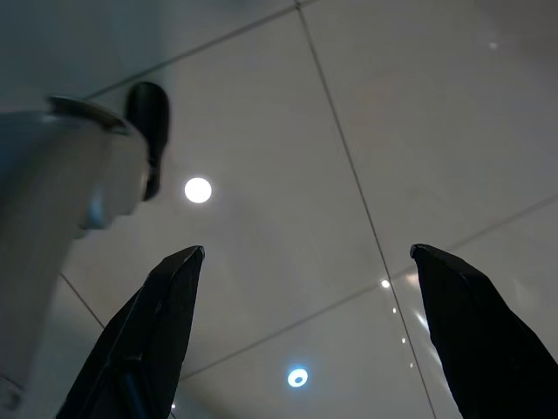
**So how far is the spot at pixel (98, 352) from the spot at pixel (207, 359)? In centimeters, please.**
Around 78.5 cm.

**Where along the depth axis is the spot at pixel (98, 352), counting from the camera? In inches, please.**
Around 2.7 in.

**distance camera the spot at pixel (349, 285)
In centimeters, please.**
Around 77.9 cm.

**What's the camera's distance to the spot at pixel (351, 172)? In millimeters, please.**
Around 694 mm.

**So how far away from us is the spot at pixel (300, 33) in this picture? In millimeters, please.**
Around 589 mm.

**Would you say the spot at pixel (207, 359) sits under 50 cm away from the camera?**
No.

